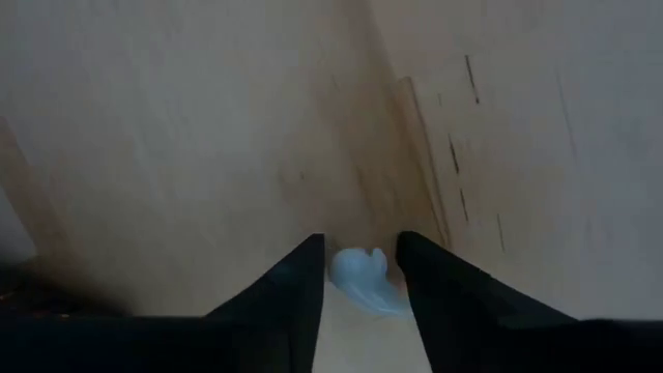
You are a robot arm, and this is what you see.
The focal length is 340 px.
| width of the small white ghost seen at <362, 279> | 1.4cm |
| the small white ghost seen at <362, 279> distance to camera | 9.3cm |
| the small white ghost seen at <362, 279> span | 2.6cm |
